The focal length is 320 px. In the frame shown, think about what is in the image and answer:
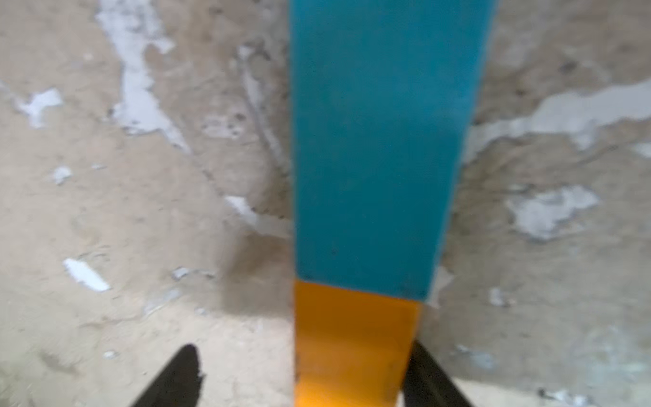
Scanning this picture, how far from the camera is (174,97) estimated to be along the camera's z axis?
73mm

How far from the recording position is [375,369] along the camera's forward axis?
8.5cm

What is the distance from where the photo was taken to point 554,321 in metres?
0.086

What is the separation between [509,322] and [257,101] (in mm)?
81

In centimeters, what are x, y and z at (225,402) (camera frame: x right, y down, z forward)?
(-4.2, 7.6, 13.6)

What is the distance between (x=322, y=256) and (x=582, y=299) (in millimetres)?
62

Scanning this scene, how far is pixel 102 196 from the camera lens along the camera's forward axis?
92mm

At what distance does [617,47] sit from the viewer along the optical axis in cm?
5.6

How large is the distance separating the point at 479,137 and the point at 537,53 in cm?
1.6

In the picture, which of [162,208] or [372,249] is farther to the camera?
[162,208]

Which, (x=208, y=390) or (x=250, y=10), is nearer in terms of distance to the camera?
(x=250, y=10)

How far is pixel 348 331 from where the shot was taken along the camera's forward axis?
7.9 cm

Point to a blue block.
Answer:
(384,91)

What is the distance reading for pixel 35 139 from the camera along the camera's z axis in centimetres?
8.6

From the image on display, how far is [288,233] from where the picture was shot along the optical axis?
0.087 m

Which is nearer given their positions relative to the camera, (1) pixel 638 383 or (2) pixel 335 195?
(2) pixel 335 195

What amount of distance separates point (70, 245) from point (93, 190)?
2.9 centimetres

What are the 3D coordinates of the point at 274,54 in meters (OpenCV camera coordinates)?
(-0.011, -0.029, 0.065)
